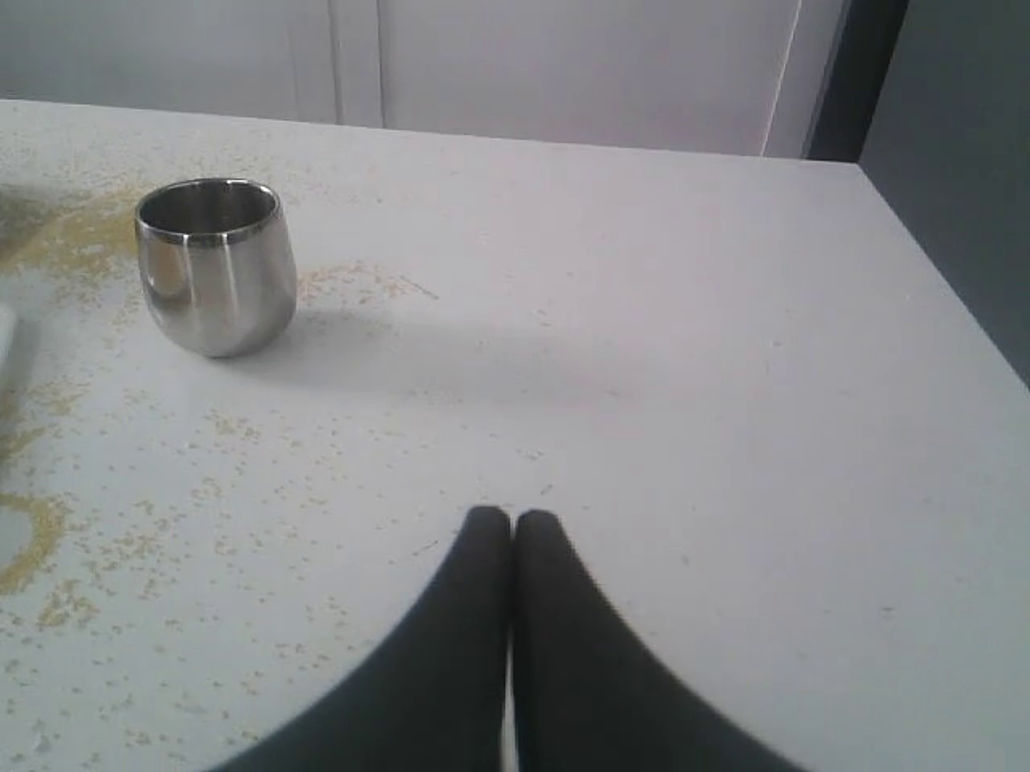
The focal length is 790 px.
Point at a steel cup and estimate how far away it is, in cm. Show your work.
Pixel: (218, 266)
Edge pixels: (204, 179), (230, 357)
Size in pixels = sqrt((230 - 204)^2 + (357 - 179)^2) = 180 px
Actual size ≈ 9.6 cm
Distance = focal length * actual size / size in pixels = 790 * 9.6 / 180 = 42.1 cm
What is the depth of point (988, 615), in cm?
31.6
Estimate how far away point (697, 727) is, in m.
0.068
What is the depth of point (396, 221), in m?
0.576
